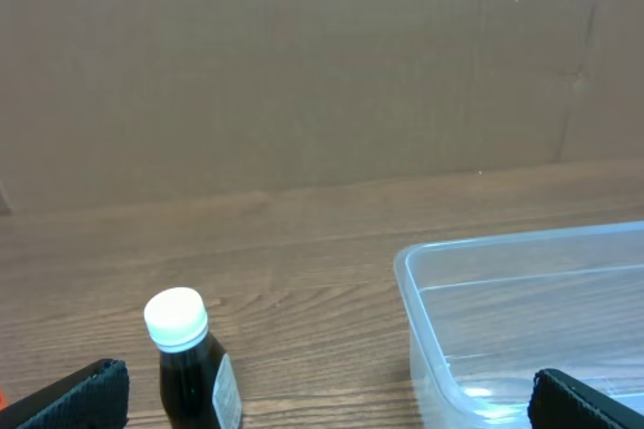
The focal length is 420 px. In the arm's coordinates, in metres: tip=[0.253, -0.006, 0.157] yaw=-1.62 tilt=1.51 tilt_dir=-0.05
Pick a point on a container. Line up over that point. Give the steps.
Container: at (431, 351)
Where the gripper would land: below the image
Offset right in the image ≈ 0.044 m
Offset up in the image ≈ 0.078 m
Image right, in the arm's axes = (cos(yaw), sin(yaw)) = (cos(-1.62), sin(-1.62)) = (-0.049, -0.999)
Image up, in the arm's axes = (-sin(yaw), cos(yaw)) = (0.999, -0.049)
Move = offset right × image right + offset up × image up = 0.044 × (-0.049, -0.999) + 0.078 × (0.999, -0.049) = (0.076, -0.048) m
Target = tip + move = (0.253, -0.006) + (0.076, -0.048) = (0.329, -0.054) m
Distance to move = √(0.076² + (-0.048)²) = 0.090 m
Lined up already (within 0.02 m)? 0.090 ≥ 0.02, so no
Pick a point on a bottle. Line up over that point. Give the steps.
Bottle: at (194, 391)
Where the gripper would land: below the image
Offset right in the image ≈ -0.076 m
Offset up in the image ≈ 0.088 m
Image right, in the arm's axes = (cos(yaw), sin(yaw)) = (cos(-1.62), sin(-1.62)) = (-0.049, -0.999)
Image up, in the arm's axes = (-sin(yaw), cos(yaw)) = (0.999, -0.049)
Move = offset right × image right + offset up × image up = -0.076 × (-0.049, -0.999) + 0.088 × (0.999, -0.049) = (0.092, 0.072) m
Target = tip + move = (0.253, -0.006) + (0.092, 0.072) = (0.345, 0.066) m
Distance to move = √(0.092² + 0.072²) = 0.117 m
Lined up already (within 0.02 m)? 0.117 ≥ 0.02, so no
